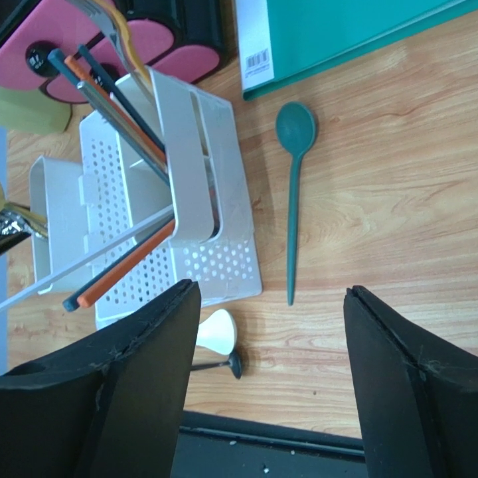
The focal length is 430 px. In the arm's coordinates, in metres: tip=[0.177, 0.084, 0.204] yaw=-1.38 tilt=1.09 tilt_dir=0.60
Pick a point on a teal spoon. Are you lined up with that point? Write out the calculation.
Teal spoon: pixel (295, 118)
Spot straight below the gripper: (439, 275)
Error right in the picture ≈ -0.113 m
Error up in the picture ≈ 0.135 m
Picture right, in the arm's axes = (cos(yaw), sin(yaw)) = (cos(-1.38), sin(-1.38)) = (0.190, -0.982)
Picture up, in the arm's axes = (-sin(yaw), cos(yaw)) = (0.982, 0.190)
Move = error right * picture right + error up * picture up = -0.113 * (0.190, -0.982) + 0.135 * (0.982, 0.190) = (0.111, 0.137) m
Goal = tip + move = (0.177, 0.084) + (0.111, 0.137) = (0.288, 0.221) m
Distance to move = sqrt(0.111^2 + 0.137^2) = 0.176 m
Lined up (within 0.02 m)? 0.176 >= 0.02, so no
